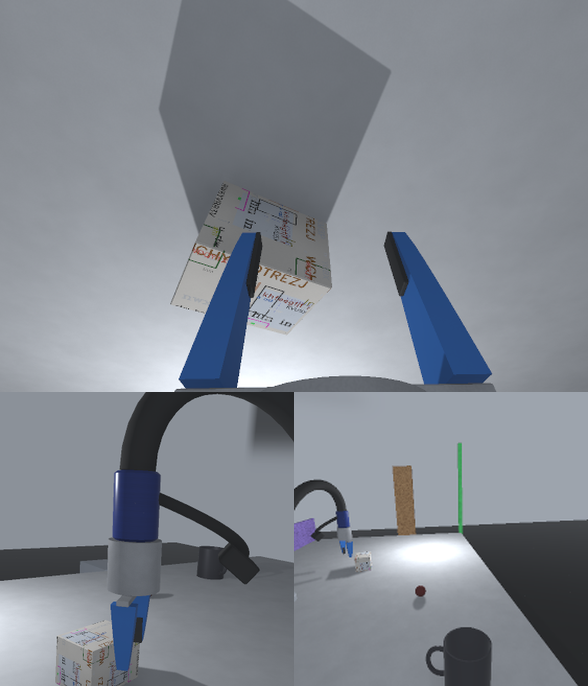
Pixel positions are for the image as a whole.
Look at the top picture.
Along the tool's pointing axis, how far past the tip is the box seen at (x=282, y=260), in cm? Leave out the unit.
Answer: 1.0
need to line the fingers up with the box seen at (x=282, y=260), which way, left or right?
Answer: left
